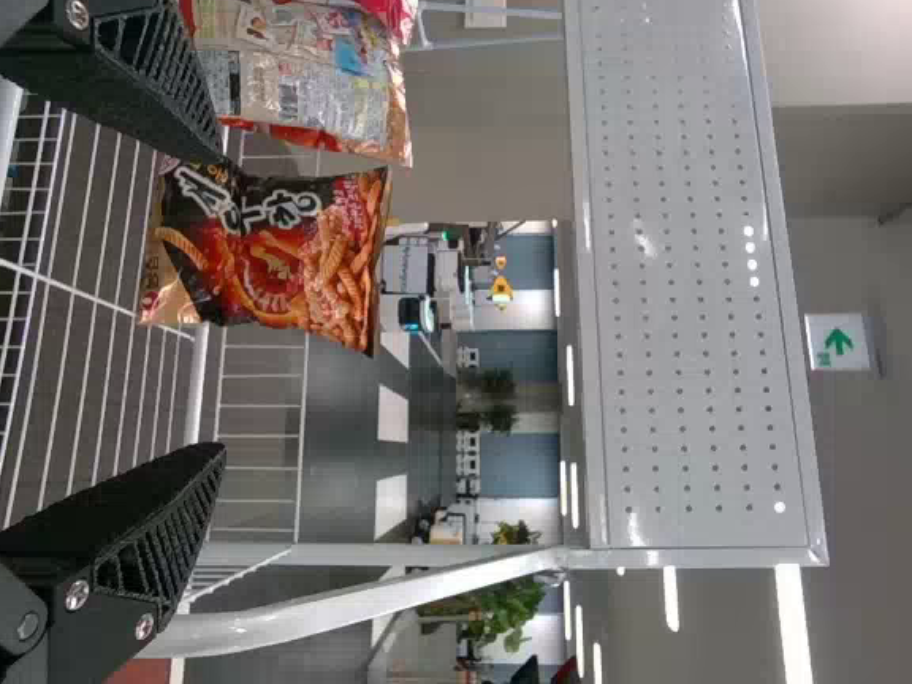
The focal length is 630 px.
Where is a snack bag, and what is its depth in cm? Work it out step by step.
Position in the image: (277, 252)
Endpoints: (146, 239), (376, 261)
Size in the image = sqrt((376 - 146)^2 + (261 - 239)^2) = 231 px
Real size ≈ 18.0 cm
Depth = focal length * real size / size in the image = 630 * 18.0 / 231 = 49.1 cm
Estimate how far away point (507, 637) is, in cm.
734.1
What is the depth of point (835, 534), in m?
2.371
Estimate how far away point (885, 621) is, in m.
2.183
